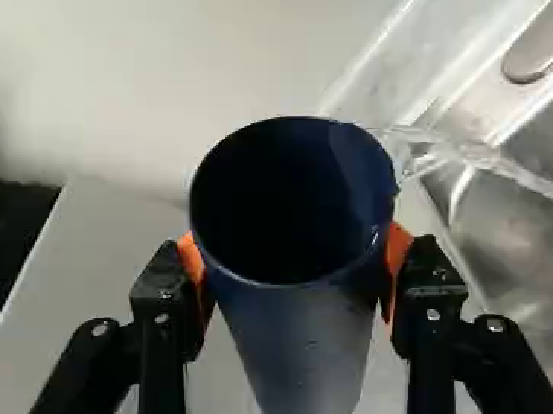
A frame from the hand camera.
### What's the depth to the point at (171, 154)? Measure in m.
about 0.508 m

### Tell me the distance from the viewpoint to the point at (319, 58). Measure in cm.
about 41.0 cm

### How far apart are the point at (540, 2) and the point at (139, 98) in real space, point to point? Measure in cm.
about 44.2 cm

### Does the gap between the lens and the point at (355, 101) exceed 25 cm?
yep

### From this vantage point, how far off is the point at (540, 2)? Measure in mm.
about 309 mm

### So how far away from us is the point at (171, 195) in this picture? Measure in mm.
about 571 mm

